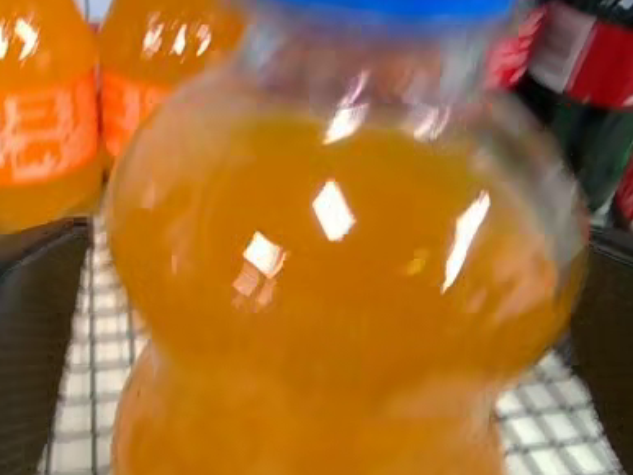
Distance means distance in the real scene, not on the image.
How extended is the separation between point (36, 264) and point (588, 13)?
0.25m

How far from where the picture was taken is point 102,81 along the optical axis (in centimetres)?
23.3

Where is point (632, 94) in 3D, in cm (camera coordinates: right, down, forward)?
(12.8, -5.9, 27.1)

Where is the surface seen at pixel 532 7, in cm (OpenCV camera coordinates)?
(8.5, -9.1, 25.6)

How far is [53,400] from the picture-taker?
8.5 cm

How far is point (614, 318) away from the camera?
0.09 metres

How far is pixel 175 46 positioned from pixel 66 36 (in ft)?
0.13

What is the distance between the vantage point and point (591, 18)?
10.23 inches

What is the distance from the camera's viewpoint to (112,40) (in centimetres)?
22.5

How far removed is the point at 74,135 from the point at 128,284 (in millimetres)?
178

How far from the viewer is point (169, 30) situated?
222 mm

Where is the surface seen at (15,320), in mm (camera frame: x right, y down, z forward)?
(-34, 9, 70)

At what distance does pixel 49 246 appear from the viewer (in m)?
0.08

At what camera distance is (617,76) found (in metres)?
0.27

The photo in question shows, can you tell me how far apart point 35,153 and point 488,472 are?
0.611 ft

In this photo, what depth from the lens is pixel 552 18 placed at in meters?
0.27
